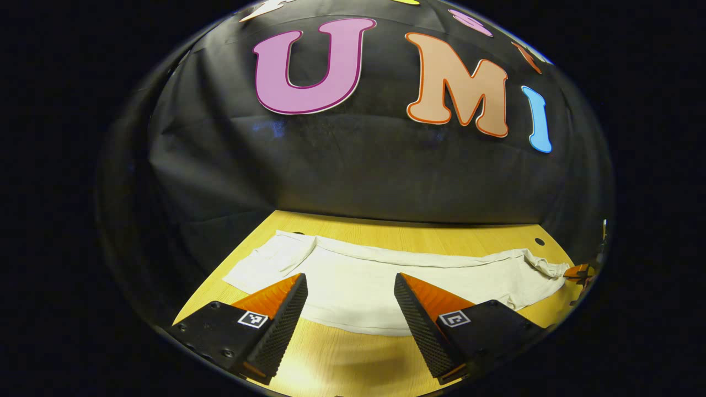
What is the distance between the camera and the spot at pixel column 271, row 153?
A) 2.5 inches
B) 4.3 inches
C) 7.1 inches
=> C
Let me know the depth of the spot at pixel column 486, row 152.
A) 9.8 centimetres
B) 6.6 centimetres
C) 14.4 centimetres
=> C
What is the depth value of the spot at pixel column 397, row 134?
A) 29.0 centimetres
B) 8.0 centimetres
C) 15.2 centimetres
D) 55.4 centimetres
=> C
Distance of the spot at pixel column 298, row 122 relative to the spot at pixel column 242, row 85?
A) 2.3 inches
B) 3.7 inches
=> B
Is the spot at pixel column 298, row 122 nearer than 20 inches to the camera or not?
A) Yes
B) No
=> A
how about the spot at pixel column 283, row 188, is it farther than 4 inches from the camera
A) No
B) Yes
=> B
